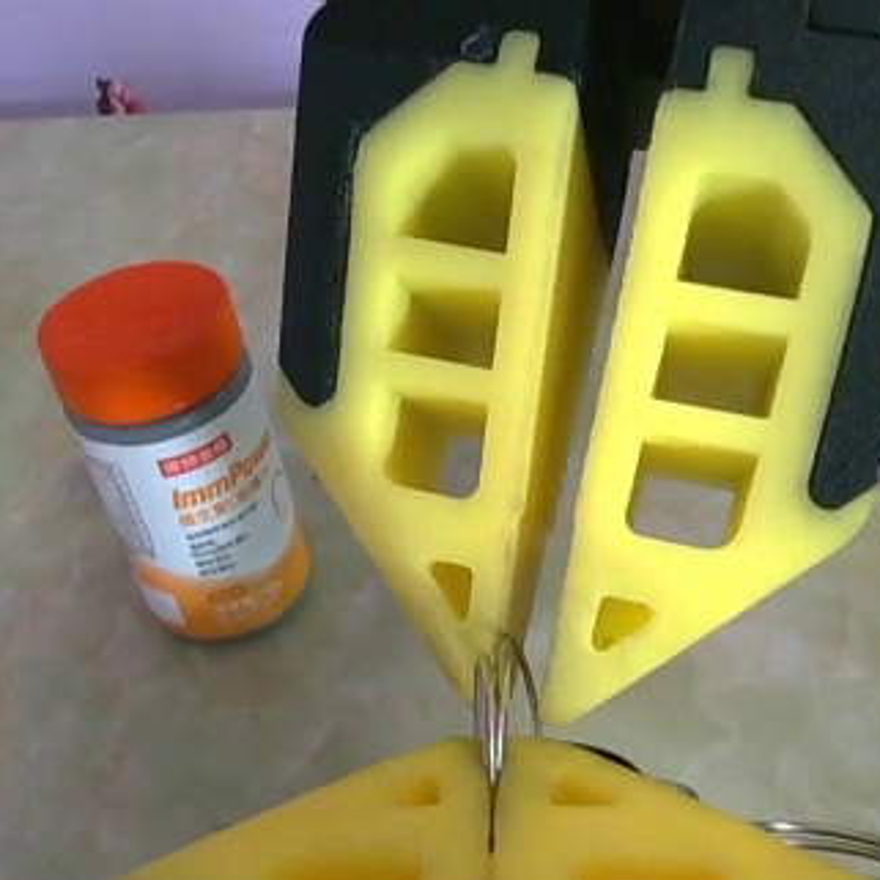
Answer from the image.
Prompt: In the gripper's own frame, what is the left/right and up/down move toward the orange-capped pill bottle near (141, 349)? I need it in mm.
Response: left by 91, then down by 52

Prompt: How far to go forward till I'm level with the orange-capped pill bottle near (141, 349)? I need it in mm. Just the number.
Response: 174

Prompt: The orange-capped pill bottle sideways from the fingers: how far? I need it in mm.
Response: left by 91

